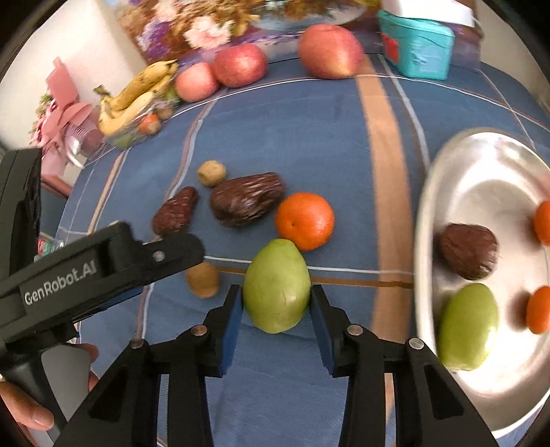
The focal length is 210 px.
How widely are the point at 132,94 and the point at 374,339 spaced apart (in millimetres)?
427

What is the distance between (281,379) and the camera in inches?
4.20

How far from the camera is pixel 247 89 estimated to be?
23.5 centimetres

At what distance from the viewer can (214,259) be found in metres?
0.155

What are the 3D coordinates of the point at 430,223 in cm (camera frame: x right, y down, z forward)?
(7.9, -0.1, 8.6)

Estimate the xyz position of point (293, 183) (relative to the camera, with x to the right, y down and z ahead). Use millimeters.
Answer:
(14, -30, 155)

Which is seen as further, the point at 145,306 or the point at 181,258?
the point at 145,306

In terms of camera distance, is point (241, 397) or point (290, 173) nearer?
point (241, 397)

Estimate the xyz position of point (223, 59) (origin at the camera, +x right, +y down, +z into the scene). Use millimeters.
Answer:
(-67, -220, 211)

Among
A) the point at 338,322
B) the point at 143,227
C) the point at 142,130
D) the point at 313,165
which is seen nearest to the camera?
the point at 338,322

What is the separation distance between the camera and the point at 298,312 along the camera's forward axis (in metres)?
0.100

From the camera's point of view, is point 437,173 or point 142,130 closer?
point 437,173

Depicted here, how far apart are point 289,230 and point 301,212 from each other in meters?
0.012

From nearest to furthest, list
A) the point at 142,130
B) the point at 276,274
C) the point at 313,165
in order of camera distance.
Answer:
the point at 276,274, the point at 313,165, the point at 142,130

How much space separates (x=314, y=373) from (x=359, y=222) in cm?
10.0

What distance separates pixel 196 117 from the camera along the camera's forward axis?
0.247m

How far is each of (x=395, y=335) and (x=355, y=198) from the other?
0.302 ft

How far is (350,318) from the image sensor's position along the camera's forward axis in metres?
0.110

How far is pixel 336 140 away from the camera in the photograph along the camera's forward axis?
154 millimetres

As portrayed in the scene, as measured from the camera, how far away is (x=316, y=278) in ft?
0.413

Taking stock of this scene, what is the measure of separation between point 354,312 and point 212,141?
20.6 centimetres

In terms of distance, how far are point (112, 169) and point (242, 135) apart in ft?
1.020

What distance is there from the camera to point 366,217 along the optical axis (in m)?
0.128
